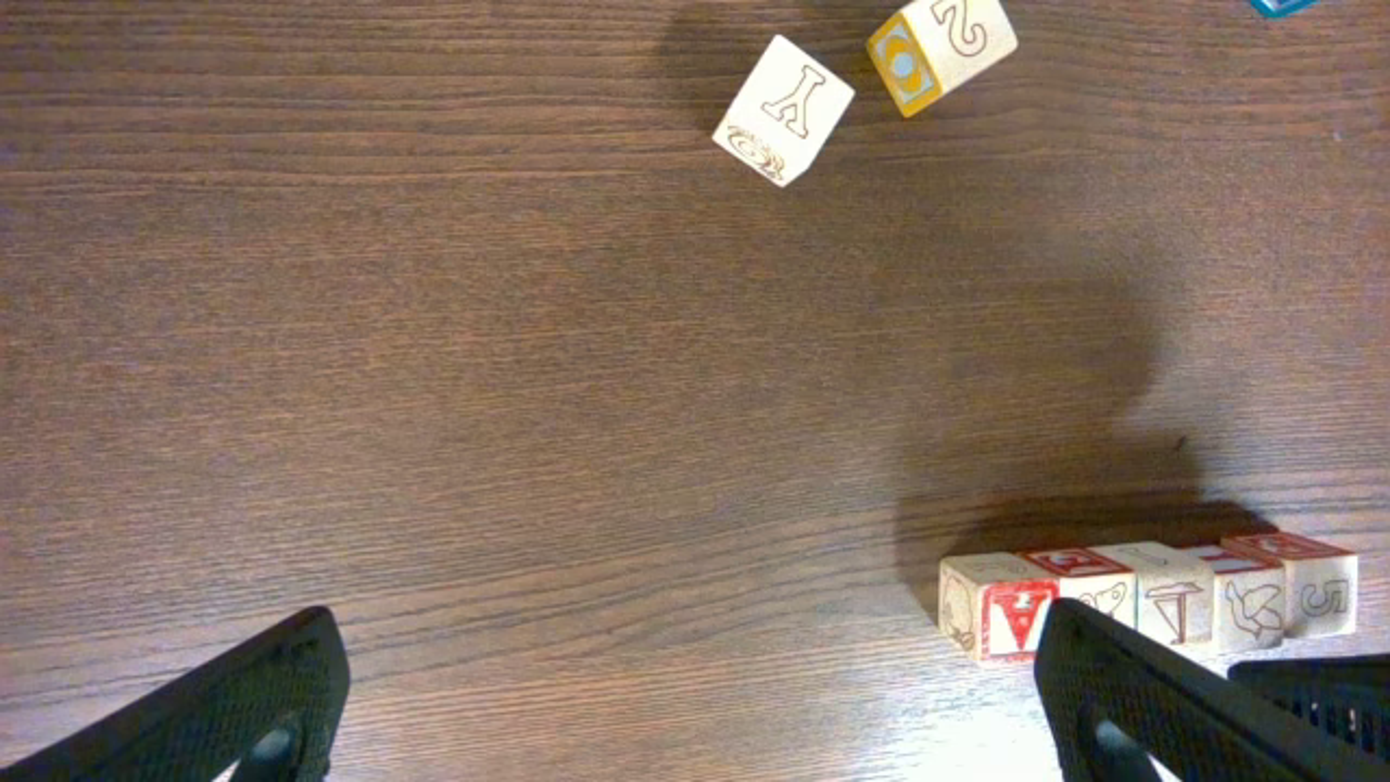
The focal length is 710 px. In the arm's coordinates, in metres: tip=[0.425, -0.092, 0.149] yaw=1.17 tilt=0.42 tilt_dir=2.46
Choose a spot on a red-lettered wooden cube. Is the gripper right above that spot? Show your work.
Red-lettered wooden cube: pixel (1002, 594)
Where the gripper would land: (640, 463)
Error right in the picture: about 0.123 m
Error up in the picture: about -0.042 m
Picture right, in the arm's axes = (cos(yaw), sin(yaw)) = (cos(1.17), sin(1.17)) = (0.390, 0.921)
Picture up, in the arm's axes = (-sin(yaw), cos(yaw)) = (-0.921, 0.390)
Move = error right * picture right + error up * picture up = 0.123 * (0.390, 0.921) + (-0.042) * (-0.921, 0.390) = (0.087, 0.097) m
New position = tip + move = (0.425, -0.092) + (0.087, 0.097) = (0.512, 0.005) m
Distance to move = sqrt(0.087^2 + 0.097^2) = 0.130 m
Lined up (within 0.02 m)? 0.130 >= 0.02, so no
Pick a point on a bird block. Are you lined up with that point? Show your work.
Bird block: pixel (1247, 585)
Where the gripper would land: (640, 463)
Error right in the picture: about 0.220 m
Error up in the picture: about -0.043 m
Picture right, in the arm's axes = (cos(yaw), sin(yaw)) = (cos(1.17), sin(1.17)) = (0.390, 0.921)
Picture up, in the arm's axes = (-sin(yaw), cos(yaw)) = (-0.921, 0.390)
Move = error right * picture right + error up * picture up = 0.220 * (0.390, 0.921) + (-0.043) * (-0.921, 0.390) = (0.125, 0.186) m
New position = tip + move = (0.425, -0.092) + (0.125, 0.186) = (0.550, 0.094) m
Distance to move = sqrt(0.125^2 + 0.186^2) = 0.224 m
Lined up (within 0.02 m)? 0.224 >= 0.02, so no
